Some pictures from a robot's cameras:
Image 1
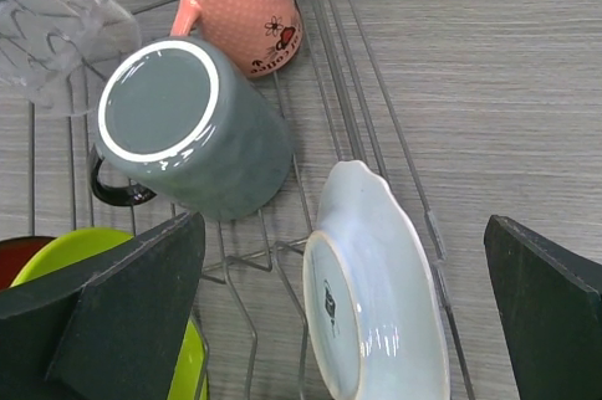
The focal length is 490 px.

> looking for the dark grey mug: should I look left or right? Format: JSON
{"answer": "left"}
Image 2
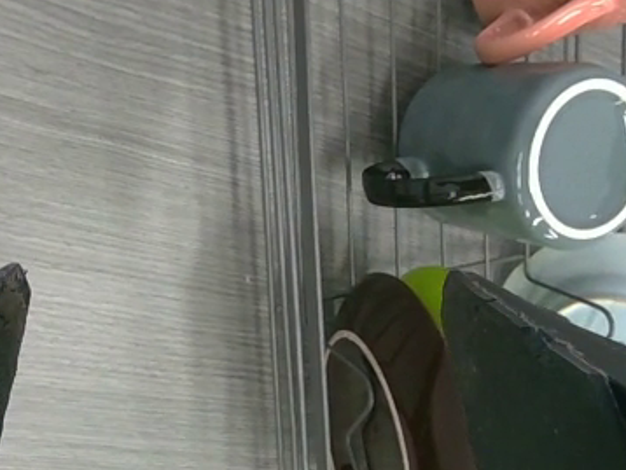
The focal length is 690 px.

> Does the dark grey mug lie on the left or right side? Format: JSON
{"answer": "right"}
